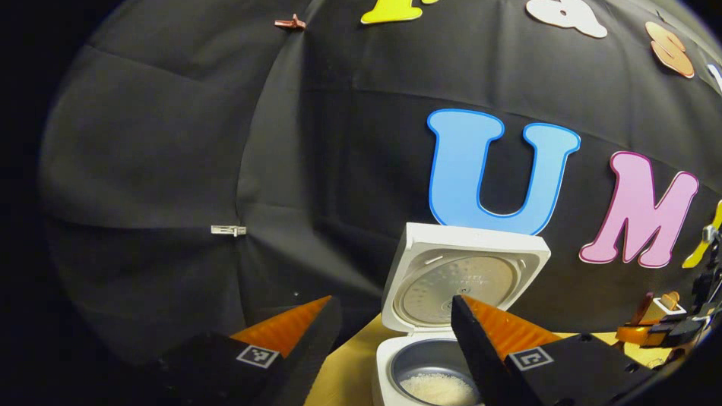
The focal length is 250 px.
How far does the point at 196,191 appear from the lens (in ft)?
1.621

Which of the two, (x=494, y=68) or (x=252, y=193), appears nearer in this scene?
(x=494, y=68)

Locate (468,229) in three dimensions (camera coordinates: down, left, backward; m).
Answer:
(0.042, -0.143, -0.301)

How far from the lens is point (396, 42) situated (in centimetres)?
48.9

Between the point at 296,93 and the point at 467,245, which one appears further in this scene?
the point at 296,93

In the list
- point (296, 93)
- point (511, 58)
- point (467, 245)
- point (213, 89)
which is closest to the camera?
point (467, 245)

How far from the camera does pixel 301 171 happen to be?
2.182ft

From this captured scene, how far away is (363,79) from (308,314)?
0.602m

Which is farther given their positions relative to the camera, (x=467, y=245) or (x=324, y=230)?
(x=324, y=230)

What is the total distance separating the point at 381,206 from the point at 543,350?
0.546m

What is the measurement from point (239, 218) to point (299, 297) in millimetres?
357

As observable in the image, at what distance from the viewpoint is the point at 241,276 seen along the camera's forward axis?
24.11 inches

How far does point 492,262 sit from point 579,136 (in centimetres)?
37.3

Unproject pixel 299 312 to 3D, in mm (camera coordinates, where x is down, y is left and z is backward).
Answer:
(73, 39, -128)

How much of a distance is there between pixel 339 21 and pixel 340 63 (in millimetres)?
195

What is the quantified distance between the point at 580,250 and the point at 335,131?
2.312 feet

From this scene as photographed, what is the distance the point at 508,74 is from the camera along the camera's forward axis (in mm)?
388

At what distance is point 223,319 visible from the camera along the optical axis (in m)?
0.566

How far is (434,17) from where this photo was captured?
42.9cm

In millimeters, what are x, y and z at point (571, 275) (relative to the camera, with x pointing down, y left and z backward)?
(216, -497, -401)

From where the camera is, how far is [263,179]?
0.627 m

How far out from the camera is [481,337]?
0.288 ft

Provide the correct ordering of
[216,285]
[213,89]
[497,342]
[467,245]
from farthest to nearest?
[216,285] → [213,89] → [467,245] → [497,342]
